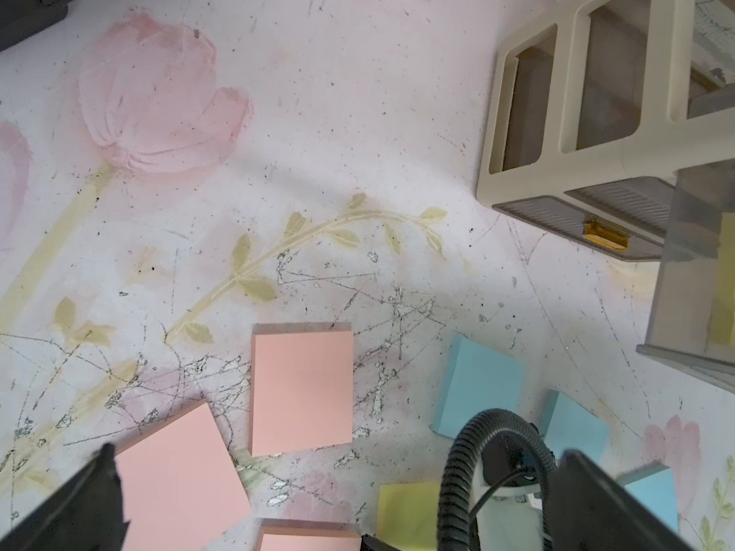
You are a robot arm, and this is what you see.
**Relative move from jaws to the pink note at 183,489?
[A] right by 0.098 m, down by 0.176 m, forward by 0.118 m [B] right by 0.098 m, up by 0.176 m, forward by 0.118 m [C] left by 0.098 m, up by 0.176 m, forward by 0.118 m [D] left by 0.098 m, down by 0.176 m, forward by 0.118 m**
D

